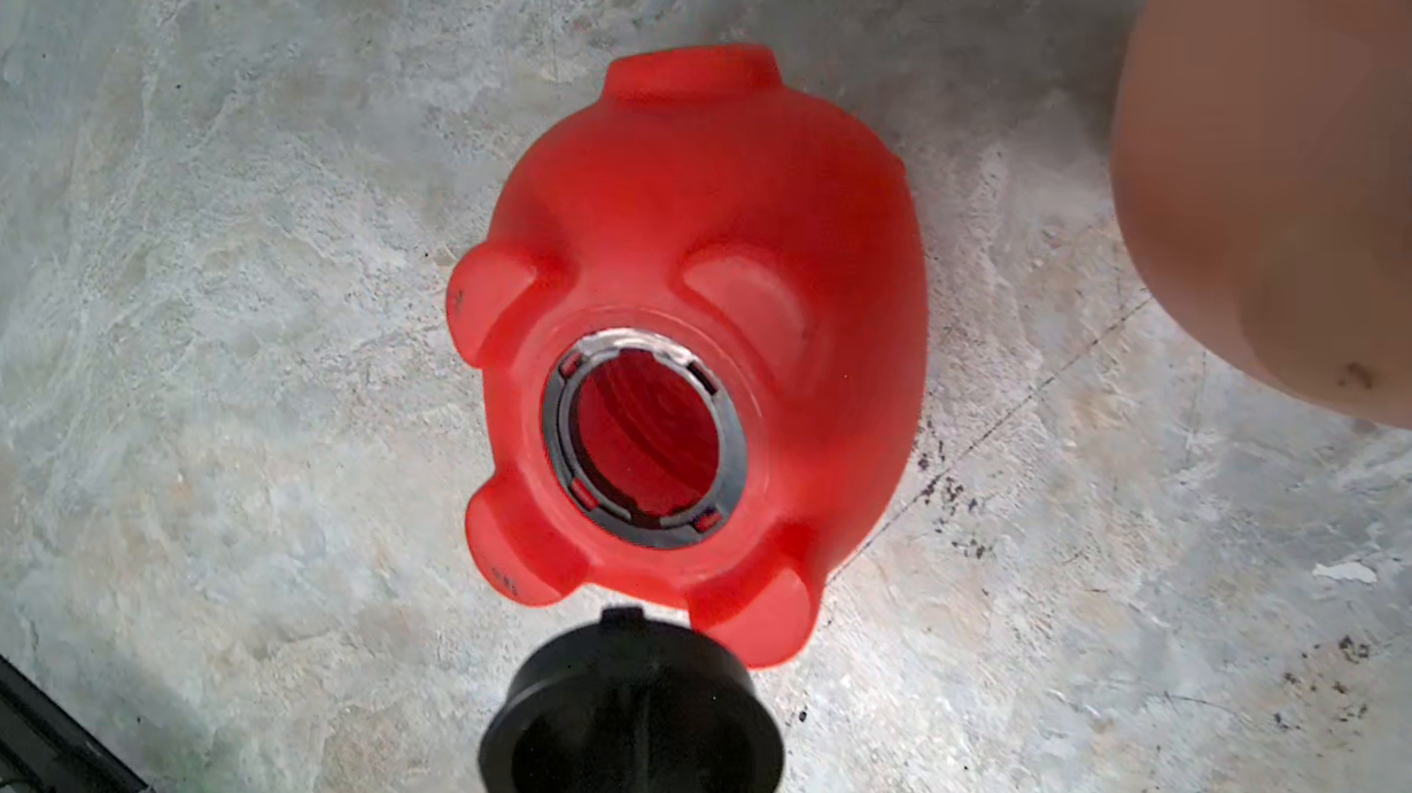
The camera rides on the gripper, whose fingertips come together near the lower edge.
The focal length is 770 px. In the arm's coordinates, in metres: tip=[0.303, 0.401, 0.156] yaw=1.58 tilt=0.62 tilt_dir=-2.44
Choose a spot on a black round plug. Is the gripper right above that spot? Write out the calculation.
Black round plug: at (534, 749)
Spot straight below the gripper: (744, 596)
Error right in the picture ≈ -0.007 m
Error up in the picture ≈ 0.002 m
Picture right, in the arm's axes = (cos(yaw), sin(yaw)) = (cos(1.58), sin(1.58)) = (-0.009, 1.000)
Picture up, in the arm's axes = (-sin(yaw), cos(yaw)) = (-1.000, -0.009)
Move = error right × picture right + error up × picture up = -0.007 × (-0.009, 1.000) + 0.002 × (-1.000, -0.009) = (-0.002, -0.007) m
Goal = tip + move = (0.303, 0.401) + (-0.002, -0.007) = (0.301, 0.394) m
Length of the move = √((-0.002)² + (-0.007)²) = 0.007 m
Lined up (within 0.02 m)? 0.007 < 0.02, so yes
